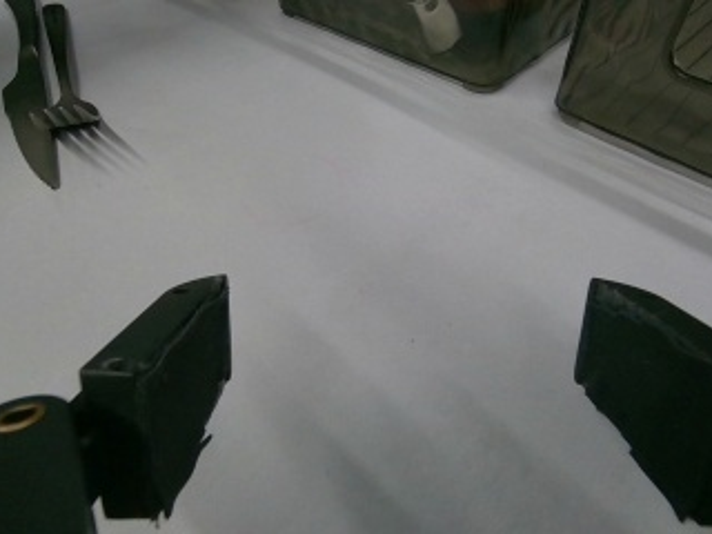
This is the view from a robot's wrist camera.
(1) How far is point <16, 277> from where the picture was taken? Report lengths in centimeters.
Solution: around 17.0 cm
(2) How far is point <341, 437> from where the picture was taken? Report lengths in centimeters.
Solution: around 12.2 cm
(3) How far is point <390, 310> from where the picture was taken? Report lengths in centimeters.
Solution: around 14.5 cm
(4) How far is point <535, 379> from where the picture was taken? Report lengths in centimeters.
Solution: around 12.6 cm
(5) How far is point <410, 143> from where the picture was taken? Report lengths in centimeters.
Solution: around 19.2 cm
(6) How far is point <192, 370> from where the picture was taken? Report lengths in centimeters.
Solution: around 7.6 cm
